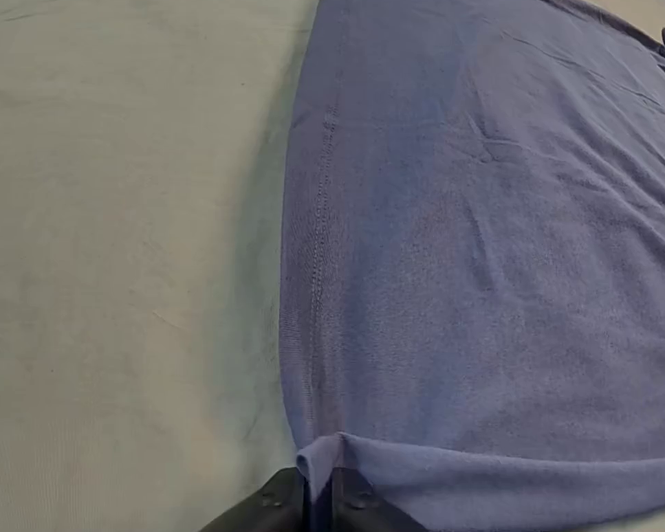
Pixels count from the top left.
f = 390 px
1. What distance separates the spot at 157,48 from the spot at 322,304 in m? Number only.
0.188
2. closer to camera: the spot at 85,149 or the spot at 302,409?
spot at 302,409
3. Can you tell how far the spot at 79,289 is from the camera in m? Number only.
0.133
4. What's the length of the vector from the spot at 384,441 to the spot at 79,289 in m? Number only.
0.130
